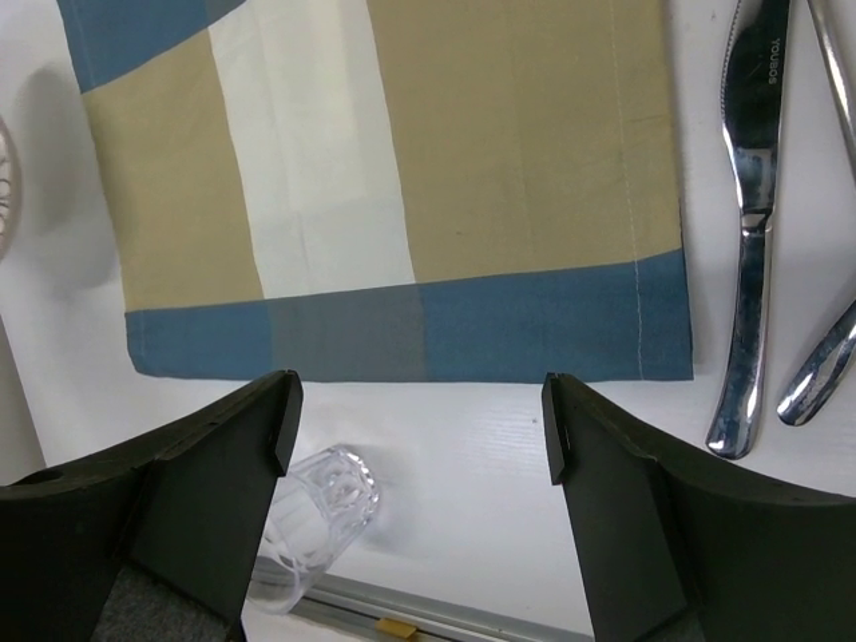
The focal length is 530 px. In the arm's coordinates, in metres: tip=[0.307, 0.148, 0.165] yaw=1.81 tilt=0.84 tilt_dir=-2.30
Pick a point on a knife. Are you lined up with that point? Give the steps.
Knife: at (749, 201)
Where the gripper would land if lowered straight down: (581, 305)
Error right in the picture ≈ 0.069 m
Error up in the picture ≈ 0.052 m
Picture right, in the arm's axes = (cos(yaw), sin(yaw)) = (cos(1.81), sin(1.81)) = (-0.237, 0.972)
Picture up, in the arm's axes = (-sin(yaw), cos(yaw)) = (-0.972, -0.237)
Move = error right × picture right + error up × picture up = 0.069 × (-0.237, 0.972) + 0.052 × (-0.972, -0.237) = (-0.067, 0.055) m
Target = tip + move = (0.307, 0.148) + (-0.067, 0.055) = (0.240, 0.203) m
Length of the move = √((-0.067)² + 0.055²) = 0.087 m
Lined up (within 0.02 m)? 0.087 ≥ 0.02, so no
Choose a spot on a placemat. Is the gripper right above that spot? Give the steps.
Placemat: at (401, 174)
Where the gripper would land if lowered straight down: (581, 305)
Error right in the picture ≈ -0.109 m
Error up in the picture ≈ 0.067 m
Picture right, in the arm's axes = (cos(yaw), sin(yaw)) = (cos(1.81), sin(1.81)) = (-0.237, 0.972)
Picture up, in the arm's axes = (-sin(yaw), cos(yaw)) = (-0.972, -0.237)
Move = error right × picture right + error up × picture up = -0.109 × (-0.237, 0.972) + 0.067 × (-0.972, -0.237) = (-0.039, -0.122) m
Target = tip + move = (0.307, 0.148) + (-0.039, -0.122) = (0.268, 0.026) m
Length of the move = √((-0.039)² + (-0.122)²) = 0.128 m
Lined up (within 0.02 m)? 0.128 ≥ 0.02, so no
